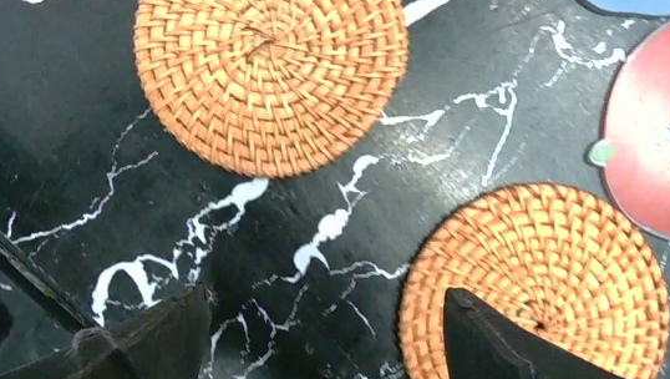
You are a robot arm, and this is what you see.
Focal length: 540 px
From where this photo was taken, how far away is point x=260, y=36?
Somewhere near 202 mm.
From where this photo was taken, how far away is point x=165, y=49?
Somewhere near 202 mm.
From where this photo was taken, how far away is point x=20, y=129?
Somewhere near 206 mm.
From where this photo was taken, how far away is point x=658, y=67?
Somewhere near 211 mm.
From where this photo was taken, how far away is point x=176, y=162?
Somewhere near 207 mm.
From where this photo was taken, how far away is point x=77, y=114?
Somewhere near 207 mm.
